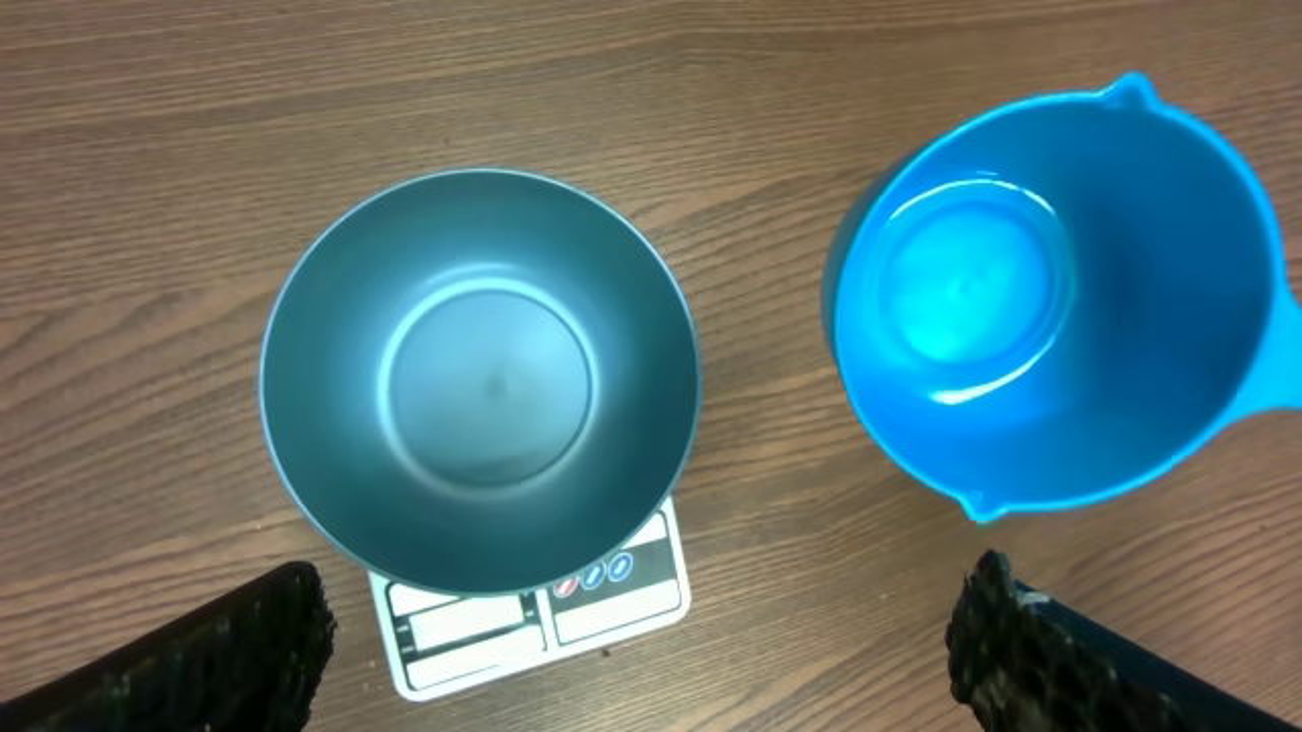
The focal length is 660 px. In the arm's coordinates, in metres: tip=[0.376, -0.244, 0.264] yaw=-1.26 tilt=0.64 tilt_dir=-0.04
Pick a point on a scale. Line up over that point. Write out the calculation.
Scale: pixel (462, 641)
Going straight down, the gripper lands at: (531, 503)
Offset right in the image ≈ -0.028 m
Offset up in the image ≈ -0.069 m
Image right, in the arm's axes = (cos(yaw), sin(yaw)) = (cos(-1.26), sin(-1.26)) = (0.306, -0.952)
Image up, in the arm's axes = (-sin(yaw), cos(yaw)) = (0.952, 0.306)
Move = offset right * image right + offset up * image up = -0.028 * (0.306, -0.952) + (-0.069) * (0.952, 0.306) = (-0.074, 0.006) m
Target = tip + move = (0.376, -0.244) + (-0.074, 0.006) = (0.302, -0.238) m
Distance to move = sqrt((-0.074)^2 + 0.006^2) = 0.074 m
Lined up before moving (within 0.02 m)? 0.074 >= 0.02, so no
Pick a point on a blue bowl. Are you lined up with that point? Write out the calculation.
Blue bowl: pixel (1064, 316)
Going straight down, the gripper lands at: (531, 503)
Offset right in the image ≈ 0.122 m
Offset up in the image ≈ 0.060 m
Image right, in the arm's axes = (cos(yaw), sin(yaw)) = (cos(-1.26), sin(-1.26)) = (0.306, -0.952)
Image up, in the arm's axes = (-sin(yaw), cos(yaw)) = (0.952, 0.306)
Move = offset right * image right + offset up * image up = 0.122 * (0.306, -0.952) + 0.060 * (0.952, 0.306) = (0.094, -0.098) m
Target = tip + move = (0.376, -0.244) + (0.094, -0.098) = (0.470, -0.342) m
Distance to move = sqrt(0.094^2 + (-0.098)^2) = 0.136 m
Lined up (within 0.02 m)? 0.136 >= 0.02, so no
